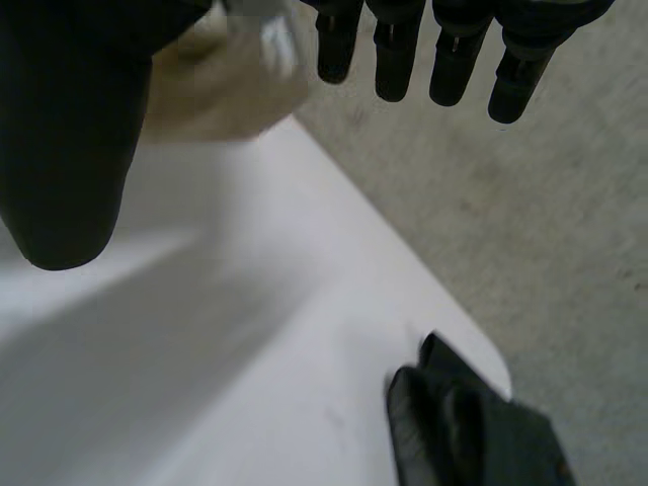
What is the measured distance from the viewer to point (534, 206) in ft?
1.84

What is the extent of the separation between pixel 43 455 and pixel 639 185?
0.65 meters

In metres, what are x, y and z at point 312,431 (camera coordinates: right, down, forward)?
(-0.006, 0.133, 0.275)

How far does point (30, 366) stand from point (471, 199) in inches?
21.73

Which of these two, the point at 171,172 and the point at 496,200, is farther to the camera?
the point at 496,200

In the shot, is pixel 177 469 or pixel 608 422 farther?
pixel 608 422

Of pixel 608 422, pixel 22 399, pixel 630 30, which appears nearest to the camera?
pixel 22 399

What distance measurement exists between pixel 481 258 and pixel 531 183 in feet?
0.43

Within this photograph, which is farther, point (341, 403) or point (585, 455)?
point (585, 455)

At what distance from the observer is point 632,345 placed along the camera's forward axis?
569 mm

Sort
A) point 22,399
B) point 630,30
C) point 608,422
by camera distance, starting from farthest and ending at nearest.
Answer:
point 608,422, point 630,30, point 22,399

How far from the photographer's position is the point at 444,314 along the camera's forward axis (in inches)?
22.58

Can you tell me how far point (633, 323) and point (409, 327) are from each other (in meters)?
0.35

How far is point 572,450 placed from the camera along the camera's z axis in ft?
2.14

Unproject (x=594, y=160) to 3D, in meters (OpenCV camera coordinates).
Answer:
(0.358, -0.104, 0.516)

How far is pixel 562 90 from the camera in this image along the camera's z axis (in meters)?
0.51

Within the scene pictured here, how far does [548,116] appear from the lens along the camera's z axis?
0.52m

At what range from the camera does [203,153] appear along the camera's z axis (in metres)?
0.40

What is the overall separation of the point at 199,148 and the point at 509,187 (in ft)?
1.39

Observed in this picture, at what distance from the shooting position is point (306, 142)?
0.62 m

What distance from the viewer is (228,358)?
26.3 centimetres

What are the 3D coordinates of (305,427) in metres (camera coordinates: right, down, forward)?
(-0.010, 0.129, 0.272)

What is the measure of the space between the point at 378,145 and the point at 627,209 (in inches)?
13.54
